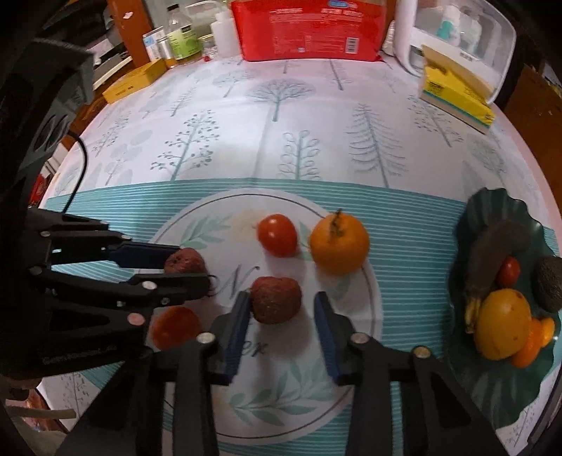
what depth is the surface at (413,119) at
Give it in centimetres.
approx. 21 centimetres
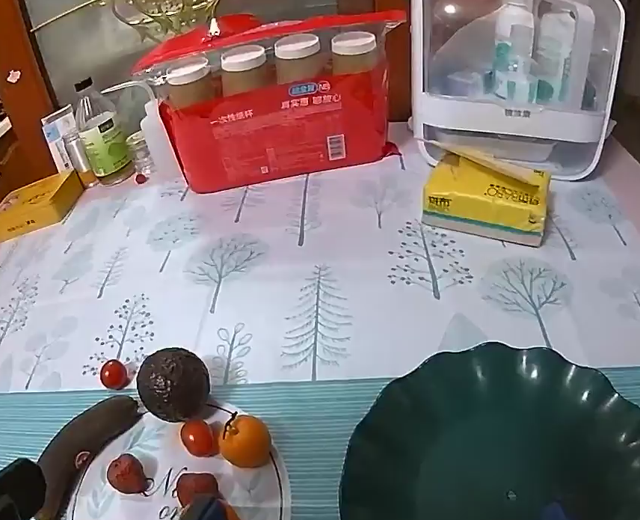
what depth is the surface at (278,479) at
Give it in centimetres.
approx. 31 centimetres
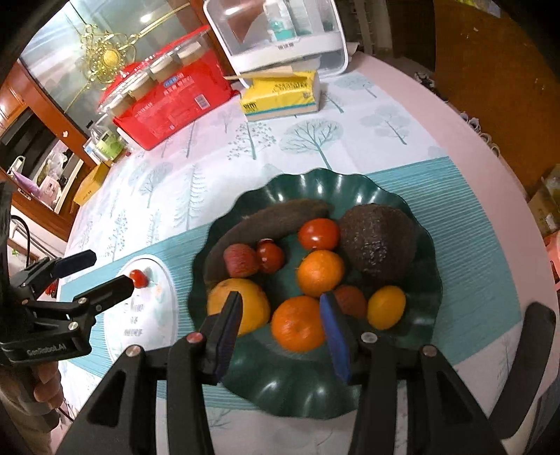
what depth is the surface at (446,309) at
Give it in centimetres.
approx. 15 centimetres
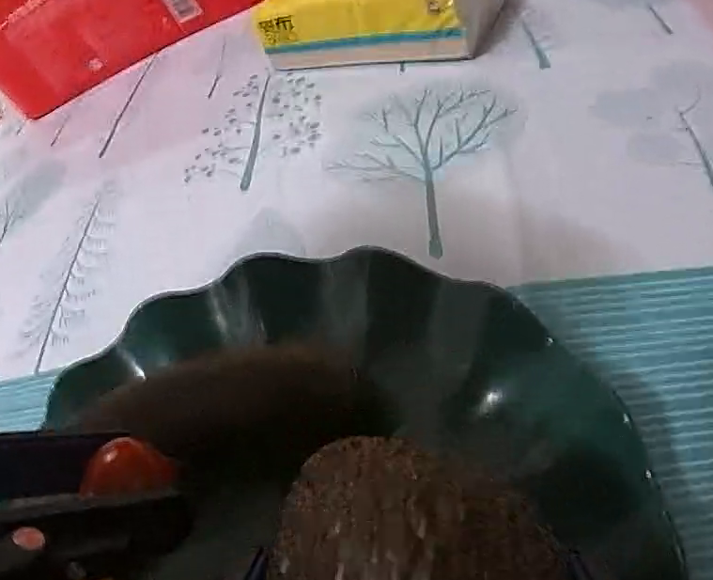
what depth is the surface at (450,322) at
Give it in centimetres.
approx. 17 centimetres
